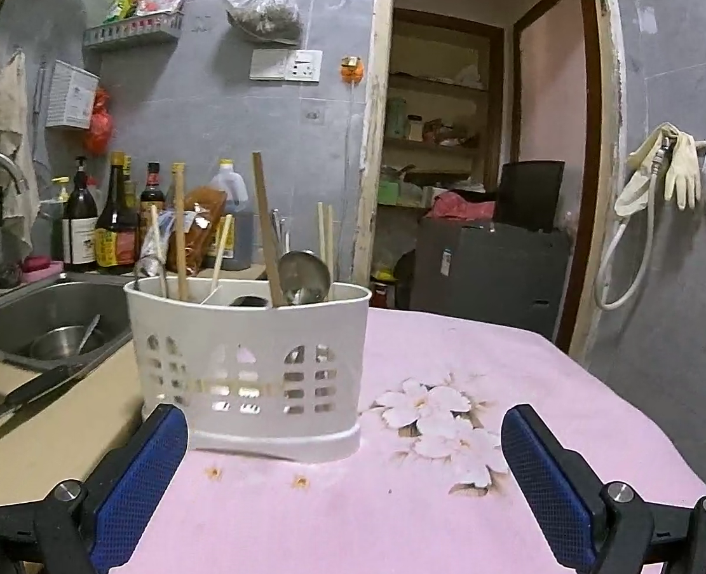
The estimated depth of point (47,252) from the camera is 71.8 cm.
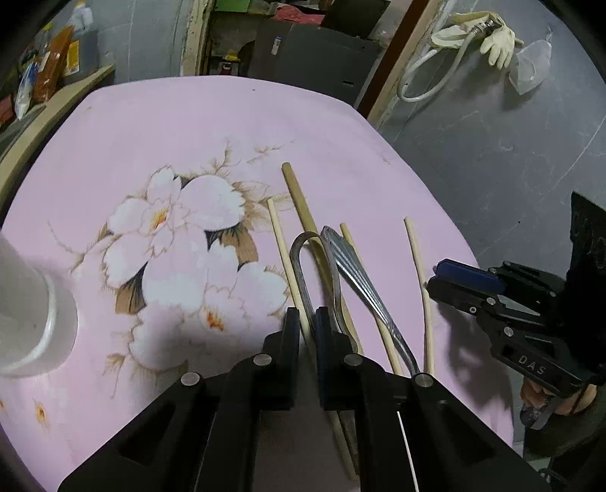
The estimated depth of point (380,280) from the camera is 15.5 cm.
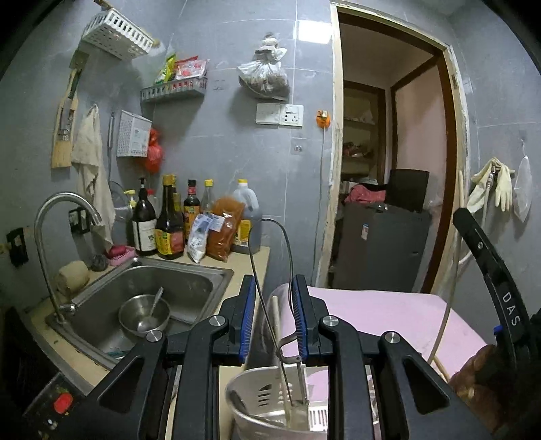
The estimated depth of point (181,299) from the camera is 57.9 cm.
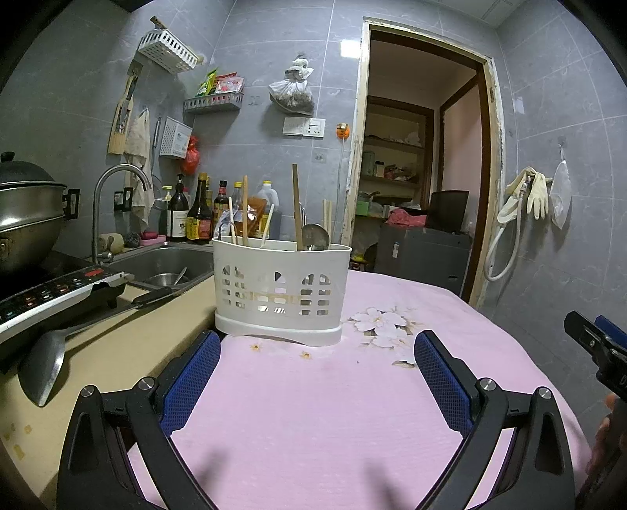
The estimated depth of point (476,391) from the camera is 6.0 cm.
